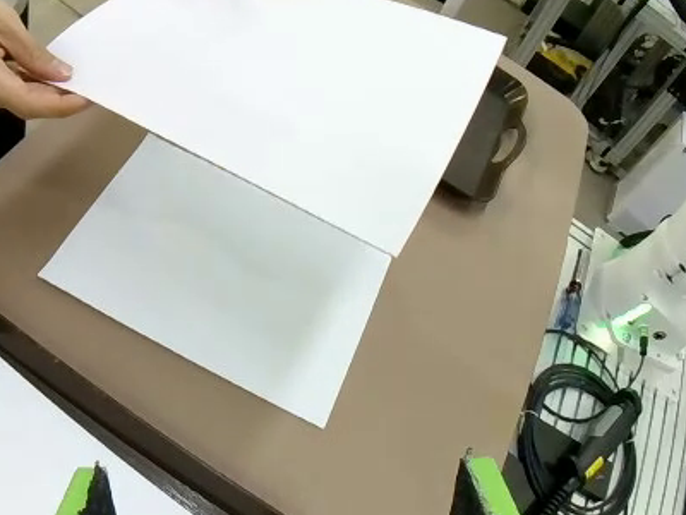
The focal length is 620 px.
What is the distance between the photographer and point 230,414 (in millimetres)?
521

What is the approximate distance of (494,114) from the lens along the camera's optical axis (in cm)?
88.1

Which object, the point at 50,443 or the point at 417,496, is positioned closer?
the point at 50,443

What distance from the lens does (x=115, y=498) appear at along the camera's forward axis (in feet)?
1.453

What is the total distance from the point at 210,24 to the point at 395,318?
343 millimetres

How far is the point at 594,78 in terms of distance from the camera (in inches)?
87.70

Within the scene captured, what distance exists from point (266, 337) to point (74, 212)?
22.7 cm

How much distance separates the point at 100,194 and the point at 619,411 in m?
0.741

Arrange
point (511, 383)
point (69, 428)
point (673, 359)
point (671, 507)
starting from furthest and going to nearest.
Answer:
point (673, 359)
point (671, 507)
point (511, 383)
point (69, 428)

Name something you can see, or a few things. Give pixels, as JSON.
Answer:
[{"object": "held sheet", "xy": [287, 93]}]

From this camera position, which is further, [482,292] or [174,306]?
[482,292]

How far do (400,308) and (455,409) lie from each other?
0.120m

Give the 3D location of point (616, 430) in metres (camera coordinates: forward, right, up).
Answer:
(0.795, 0.392, -0.235)

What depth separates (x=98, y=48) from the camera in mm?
429

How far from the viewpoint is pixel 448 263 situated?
702mm

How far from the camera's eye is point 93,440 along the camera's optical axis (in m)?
0.459

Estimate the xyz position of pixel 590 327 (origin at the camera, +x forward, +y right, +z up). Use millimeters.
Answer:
(932, 398, -105)

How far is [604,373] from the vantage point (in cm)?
90.7
